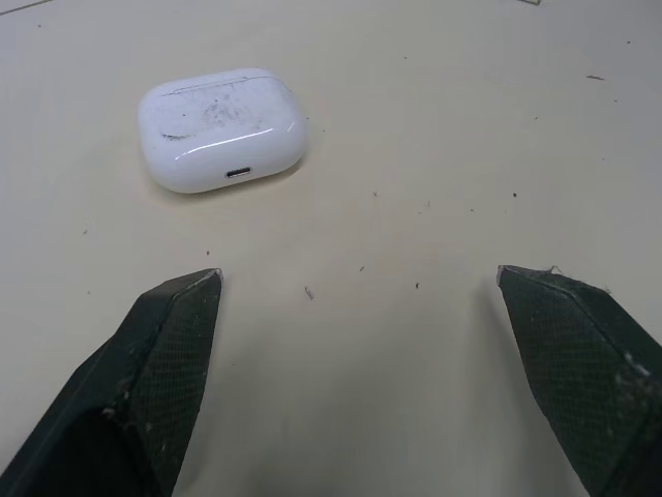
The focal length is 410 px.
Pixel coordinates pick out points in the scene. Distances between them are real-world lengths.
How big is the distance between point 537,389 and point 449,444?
2.3cm

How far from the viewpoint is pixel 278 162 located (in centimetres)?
12.2

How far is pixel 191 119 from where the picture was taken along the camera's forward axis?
0.387 feet

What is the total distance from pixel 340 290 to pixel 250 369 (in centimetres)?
3.1

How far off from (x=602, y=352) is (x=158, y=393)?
70mm

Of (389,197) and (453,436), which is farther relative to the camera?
(389,197)

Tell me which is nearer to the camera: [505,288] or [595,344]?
[595,344]

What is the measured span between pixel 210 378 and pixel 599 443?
3.01 inches

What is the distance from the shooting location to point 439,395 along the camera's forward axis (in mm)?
97

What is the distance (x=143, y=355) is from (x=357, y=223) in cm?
7.4

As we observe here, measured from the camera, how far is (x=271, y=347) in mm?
101

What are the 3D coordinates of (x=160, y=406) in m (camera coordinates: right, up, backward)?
(-0.028, -0.025, -0.065)

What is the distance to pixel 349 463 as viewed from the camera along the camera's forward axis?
0.088 metres

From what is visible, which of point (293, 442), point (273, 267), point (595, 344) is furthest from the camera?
point (273, 267)

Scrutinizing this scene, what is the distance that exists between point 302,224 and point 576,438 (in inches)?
3.25

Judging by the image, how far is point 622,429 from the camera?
5.8 centimetres

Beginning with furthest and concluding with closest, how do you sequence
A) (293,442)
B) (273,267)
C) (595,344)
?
(273,267), (293,442), (595,344)

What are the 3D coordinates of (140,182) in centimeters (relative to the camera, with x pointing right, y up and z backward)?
(-6.0, 2.1, -12.8)

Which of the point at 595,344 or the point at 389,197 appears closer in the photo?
the point at 595,344

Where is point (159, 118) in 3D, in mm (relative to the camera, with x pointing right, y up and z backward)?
(-50, 38, -118)

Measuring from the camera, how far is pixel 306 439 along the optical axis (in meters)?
0.089

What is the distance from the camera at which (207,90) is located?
12.5 cm

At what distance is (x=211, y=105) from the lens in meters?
0.122
